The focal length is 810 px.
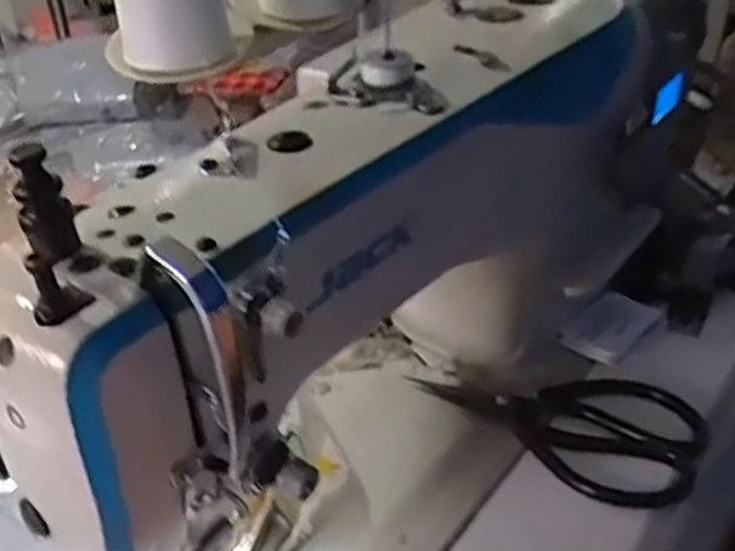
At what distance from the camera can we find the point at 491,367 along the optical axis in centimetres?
57.1

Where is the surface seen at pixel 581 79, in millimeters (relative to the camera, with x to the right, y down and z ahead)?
(109, -100, 437)

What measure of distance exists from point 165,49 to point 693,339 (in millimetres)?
458

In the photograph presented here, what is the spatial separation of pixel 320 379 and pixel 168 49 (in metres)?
0.296

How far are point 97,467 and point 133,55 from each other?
1.530 feet

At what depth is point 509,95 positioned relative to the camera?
44.1 centimetres

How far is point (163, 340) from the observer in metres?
0.281

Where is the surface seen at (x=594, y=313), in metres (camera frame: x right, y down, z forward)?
(0.164, 0.029, 0.601)

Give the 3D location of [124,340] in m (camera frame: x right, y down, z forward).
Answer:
(-0.083, 0.022, 0.270)

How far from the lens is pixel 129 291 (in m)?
0.272

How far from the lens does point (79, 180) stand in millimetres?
2298

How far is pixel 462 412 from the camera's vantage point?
0.533 m

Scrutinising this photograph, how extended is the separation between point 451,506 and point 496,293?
144 millimetres

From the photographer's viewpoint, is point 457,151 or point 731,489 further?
point 731,489

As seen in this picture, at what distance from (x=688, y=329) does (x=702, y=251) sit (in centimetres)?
6.8

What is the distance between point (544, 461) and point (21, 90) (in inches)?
97.83

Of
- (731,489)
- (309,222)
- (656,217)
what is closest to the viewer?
(309,222)

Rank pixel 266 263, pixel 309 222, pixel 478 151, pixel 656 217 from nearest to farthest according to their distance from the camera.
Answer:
pixel 266 263, pixel 478 151, pixel 309 222, pixel 656 217

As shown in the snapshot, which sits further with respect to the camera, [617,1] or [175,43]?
[175,43]

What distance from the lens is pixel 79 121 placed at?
2.589 m

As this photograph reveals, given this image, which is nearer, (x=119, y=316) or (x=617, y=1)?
(x=119, y=316)

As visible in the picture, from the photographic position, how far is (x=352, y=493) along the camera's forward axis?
482 millimetres

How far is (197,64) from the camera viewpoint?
661 millimetres
